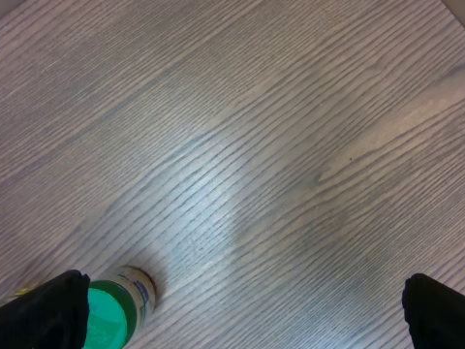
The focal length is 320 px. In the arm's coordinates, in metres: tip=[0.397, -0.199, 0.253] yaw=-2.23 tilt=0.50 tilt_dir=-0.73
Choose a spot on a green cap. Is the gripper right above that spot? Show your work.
Green cap: at (107, 326)
Spot straight below the gripper: (246, 220)
Gap right in the picture ≈ -0.117 m
Gap up in the picture ≈ -0.082 m
Picture right, in the arm's axes = (cos(yaw), sin(yaw)) = (cos(-2.23), sin(-2.23)) = (-0.612, -0.790)
Picture up, in the arm's axes = (-sin(yaw), cos(yaw)) = (0.790, -0.612)
Move = gap right · picture right + gap up · picture up = -0.117 · (-0.612, -0.790) + (-0.082) · (0.790, -0.612) = (0.007, 0.143) m
New position = tip + move = (0.397, -0.199) + (0.007, 0.143) = (0.404, -0.056) m
Distance to move = √(0.007² + 0.143²) = 0.143 m
Lined up (within 0.02 m)? 0.143 ≥ 0.02, so no
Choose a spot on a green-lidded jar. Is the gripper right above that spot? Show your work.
Green-lidded jar: at (122, 294)
Spot straight below the gripper: (246, 220)
Gap right in the picture ≈ -0.109 m
Gap up in the picture ≈ -0.058 m
Picture right, in the arm's axes = (cos(yaw), sin(yaw)) = (cos(-2.23), sin(-2.23)) = (-0.612, -0.790)
Picture up, in the arm's axes = (-sin(yaw), cos(yaw)) = (0.790, -0.612)
Move = gap right · picture right + gap up · picture up = -0.109 · (-0.612, -0.790) + (-0.058) · (0.790, -0.612) = (0.021, 0.122) m
New position = tip + move = (0.397, -0.199) + (0.021, 0.122) = (0.418, -0.077) m
Distance to move = √(0.021² + 0.122²) = 0.124 m
Lined up (within 0.02 m)? 0.124 ≥ 0.02, so no
